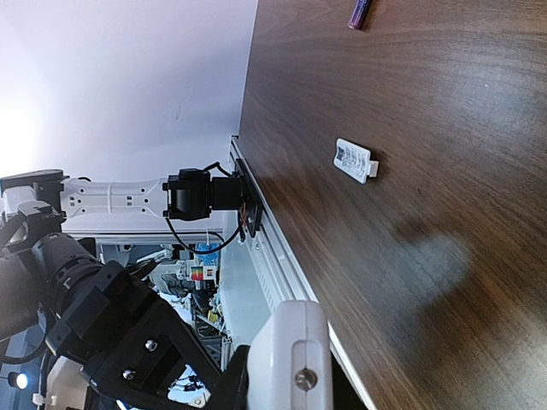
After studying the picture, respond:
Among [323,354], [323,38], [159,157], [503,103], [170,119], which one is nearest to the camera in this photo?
[323,354]

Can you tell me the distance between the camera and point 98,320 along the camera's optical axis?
0.121 m

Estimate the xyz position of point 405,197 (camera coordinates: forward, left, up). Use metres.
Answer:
(0.169, -0.080, 0.004)

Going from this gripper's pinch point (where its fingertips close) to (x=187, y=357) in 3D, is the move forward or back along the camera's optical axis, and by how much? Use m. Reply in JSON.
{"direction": "forward", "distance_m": 0.039}

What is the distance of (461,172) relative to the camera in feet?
0.419

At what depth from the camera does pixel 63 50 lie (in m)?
0.467

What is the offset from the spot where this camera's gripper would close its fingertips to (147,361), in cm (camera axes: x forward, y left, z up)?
(3.9, 7.3, -3.2)

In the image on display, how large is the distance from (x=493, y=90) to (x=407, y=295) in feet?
0.422

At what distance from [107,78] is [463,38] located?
670mm

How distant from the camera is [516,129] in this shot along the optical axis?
0.095 m

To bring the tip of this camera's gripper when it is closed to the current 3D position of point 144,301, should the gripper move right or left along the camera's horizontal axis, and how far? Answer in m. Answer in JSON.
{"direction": "left", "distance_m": 0.072}

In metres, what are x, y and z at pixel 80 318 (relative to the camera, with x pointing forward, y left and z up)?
(0.116, 0.100, -0.058)

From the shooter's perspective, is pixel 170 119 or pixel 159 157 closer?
pixel 170 119

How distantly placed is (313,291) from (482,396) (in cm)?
20.6

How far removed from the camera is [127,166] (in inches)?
25.89

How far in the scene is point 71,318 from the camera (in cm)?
11.4

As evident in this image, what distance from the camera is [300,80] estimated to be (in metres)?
0.316

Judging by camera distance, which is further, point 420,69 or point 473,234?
point 420,69

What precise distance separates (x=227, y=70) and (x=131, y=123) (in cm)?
25.8

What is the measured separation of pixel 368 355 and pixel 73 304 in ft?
0.670

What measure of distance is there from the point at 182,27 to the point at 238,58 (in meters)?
0.145

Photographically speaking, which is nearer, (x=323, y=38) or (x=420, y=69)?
(x=420, y=69)

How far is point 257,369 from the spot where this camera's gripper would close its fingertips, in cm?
3.0

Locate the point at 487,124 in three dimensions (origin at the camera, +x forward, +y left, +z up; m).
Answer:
(0.109, -0.100, 0.038)

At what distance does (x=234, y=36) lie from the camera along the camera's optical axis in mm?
561

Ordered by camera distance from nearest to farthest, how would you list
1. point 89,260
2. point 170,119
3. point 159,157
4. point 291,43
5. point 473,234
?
point 473,234, point 89,260, point 291,43, point 170,119, point 159,157

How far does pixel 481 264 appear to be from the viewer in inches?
4.49
